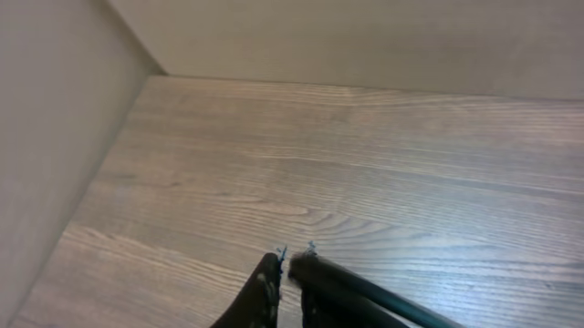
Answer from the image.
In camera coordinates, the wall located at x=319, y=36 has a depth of 48.7 centimetres.
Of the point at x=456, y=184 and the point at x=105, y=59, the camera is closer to the point at x=456, y=184.
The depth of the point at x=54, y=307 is 51.6 centimetres.
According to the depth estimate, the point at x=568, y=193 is 41.2 centimetres from the camera.
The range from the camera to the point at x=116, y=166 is 62.3 centimetres.
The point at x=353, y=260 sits 43.7 centimetres from the camera.
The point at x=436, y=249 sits 41.9 centimetres from the camera.
